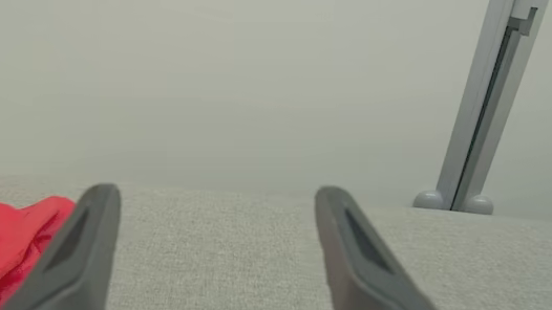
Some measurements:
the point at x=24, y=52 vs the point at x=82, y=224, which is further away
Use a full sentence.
Comparing the point at x=82, y=224 and the point at x=24, y=52, the more distant object is the point at x=24, y=52.
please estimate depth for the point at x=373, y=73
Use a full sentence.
As far as I can tell, the point at x=373, y=73 is 66.8 cm from the camera.
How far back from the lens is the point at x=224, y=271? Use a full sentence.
The z-distance from the camera to the point at x=224, y=271 is 31.8 cm.
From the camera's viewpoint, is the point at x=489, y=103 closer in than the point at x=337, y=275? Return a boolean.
False
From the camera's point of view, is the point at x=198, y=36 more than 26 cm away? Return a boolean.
True
